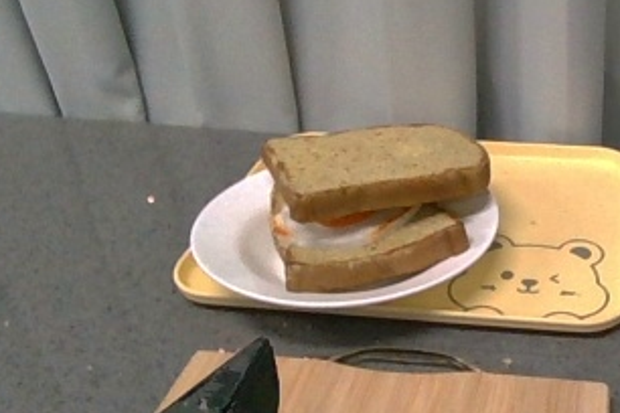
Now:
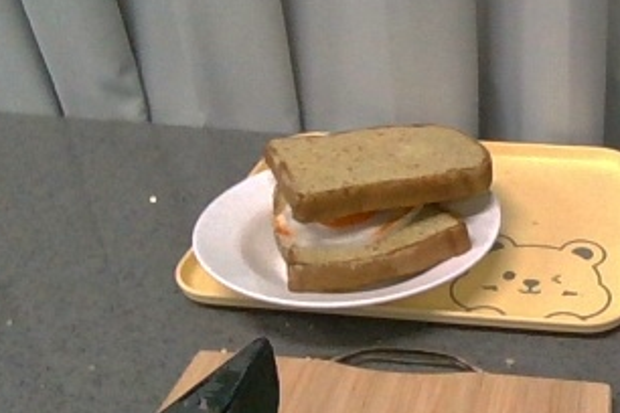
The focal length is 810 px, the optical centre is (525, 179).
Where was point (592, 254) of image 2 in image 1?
[590, 253]
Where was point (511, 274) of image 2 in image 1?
[509, 273]
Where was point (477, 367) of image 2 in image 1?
[475, 367]
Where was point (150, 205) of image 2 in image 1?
[148, 205]
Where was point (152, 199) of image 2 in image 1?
[150, 199]
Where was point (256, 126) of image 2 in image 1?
[254, 126]
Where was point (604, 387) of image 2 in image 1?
[602, 387]
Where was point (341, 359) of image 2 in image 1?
[339, 359]
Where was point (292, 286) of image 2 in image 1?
[290, 286]
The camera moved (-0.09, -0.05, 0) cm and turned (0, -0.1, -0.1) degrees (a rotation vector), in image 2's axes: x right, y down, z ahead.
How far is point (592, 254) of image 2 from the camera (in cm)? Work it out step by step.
Match in image 1: (590, 253)
Lens distortion: small
Without the rotation = (590, 253) rotated by (0, 0.1, 0.1) degrees = (591, 253)
Shift in x = 591 - 592 = -1 px, too small to triangulate
Estimated depth ~ 56.9 cm
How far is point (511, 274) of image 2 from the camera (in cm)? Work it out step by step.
Match in image 1: (509, 273)
Lens distortion: small
Without the rotation = (509, 273) rotated by (0, 0.1, 0.1) degrees = (510, 273)
Shift in x = 510 - 511 = -1 px, too small to triangulate
Estimated depth ~ 54.9 cm
